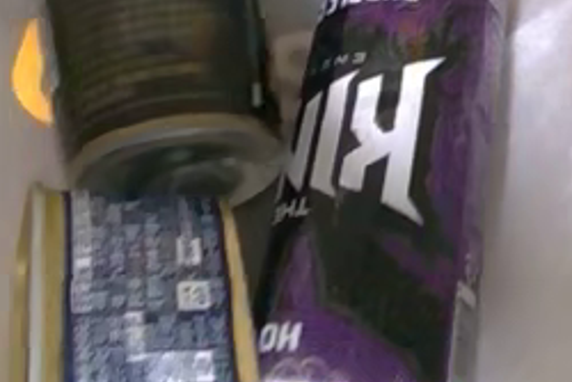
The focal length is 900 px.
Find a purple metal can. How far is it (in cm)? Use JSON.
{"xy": [367, 307], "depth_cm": 20.4}
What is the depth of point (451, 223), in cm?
21.7
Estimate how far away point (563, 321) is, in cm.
25.7
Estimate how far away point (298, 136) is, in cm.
23.7
